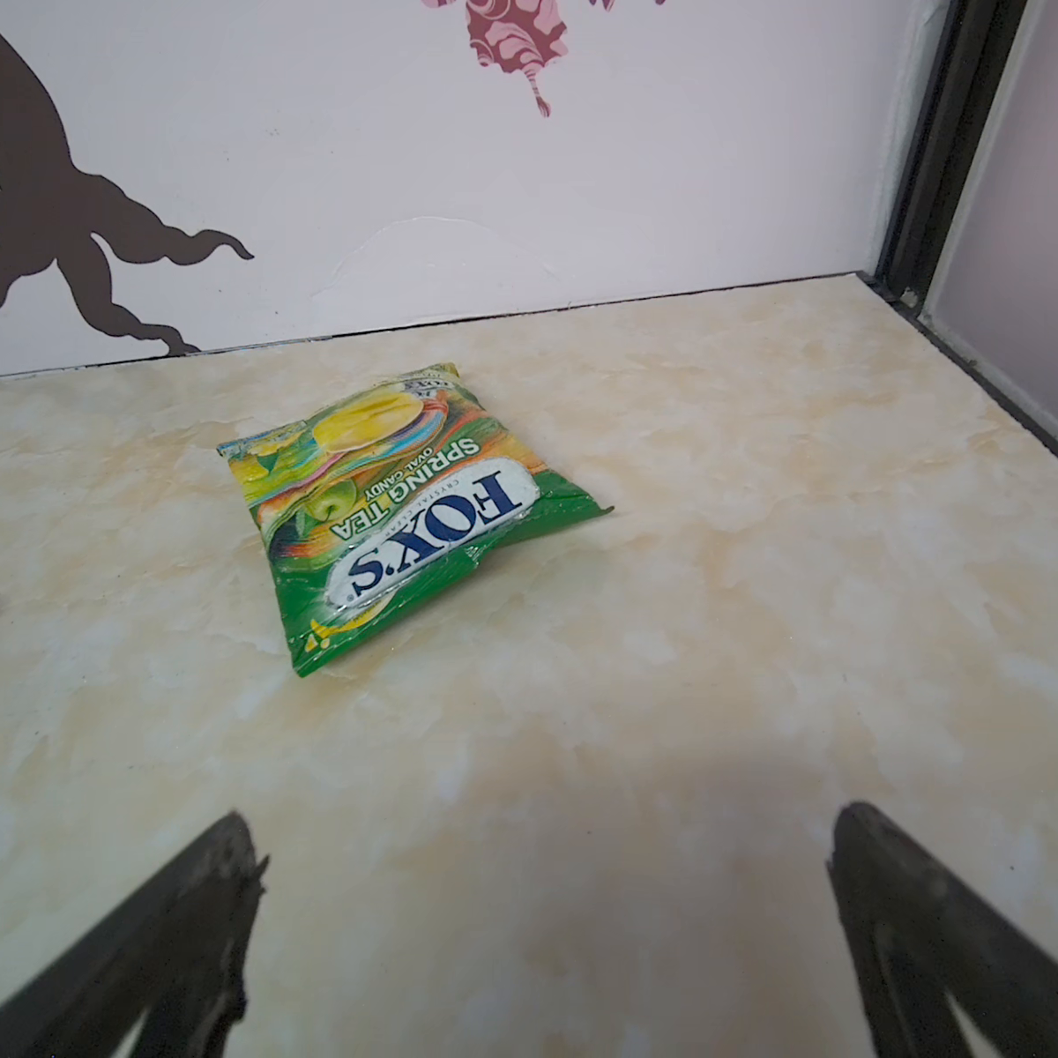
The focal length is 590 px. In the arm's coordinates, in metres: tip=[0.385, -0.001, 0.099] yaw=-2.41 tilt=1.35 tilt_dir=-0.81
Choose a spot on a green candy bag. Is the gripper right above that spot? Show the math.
Green candy bag: pixel (398, 523)
Where the gripper would land: (570, 1001)
Error right in the image ~ -0.063 m
Error up in the image ~ 0.145 m
Image right, in the arm's axes = (cos(yaw), sin(yaw)) = (cos(-2.41), sin(-2.41)) = (-0.744, -0.668)
Image up, in the arm's axes = (-sin(yaw), cos(yaw)) = (0.668, -0.744)
Move = error right * image right + error up * image up = -0.063 * (-0.744, -0.668) + 0.145 * (0.668, -0.744) = (0.144, -0.066) m
New position = tip + move = (0.385, -0.001) + (0.144, -0.066) = (0.529, -0.067) m
Distance to move = sqrt(0.144**2 + (-0.066)**2) = 0.158 m
Lined up (within 0.02 m)? 0.158 >= 0.02, so no
